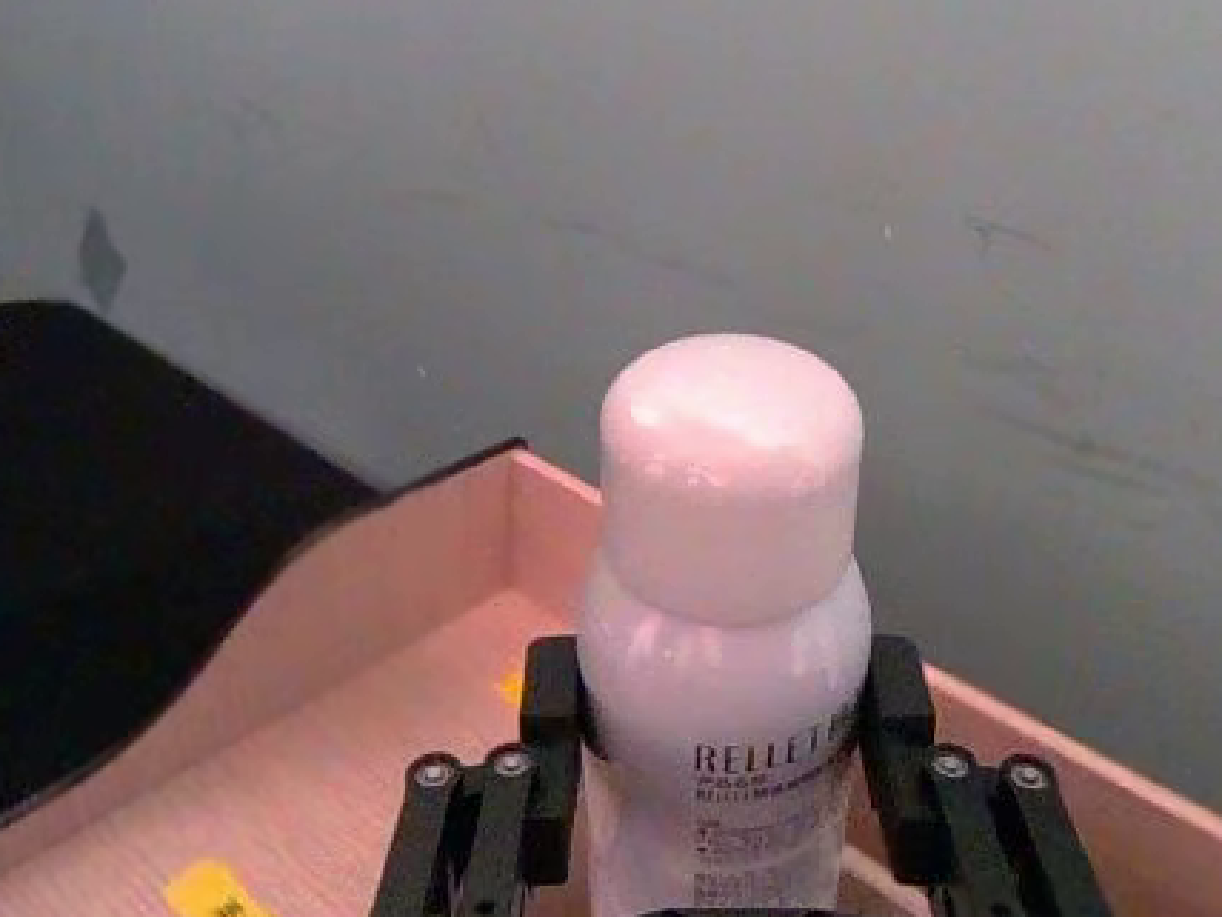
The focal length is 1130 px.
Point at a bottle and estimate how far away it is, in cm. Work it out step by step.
Pixel: (723, 632)
Edges: (577, 631), (868, 619)
Size in pixels = √((868 - 577)² + (631 - 619)²) = 291 px
True size ≈ 3.8 cm
Distance = focal length × true size / size in pixels = 1130 × 3.8 / 291 = 14.8 cm
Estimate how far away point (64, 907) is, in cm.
26.4
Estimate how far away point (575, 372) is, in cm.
47.8
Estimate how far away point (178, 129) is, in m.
0.637
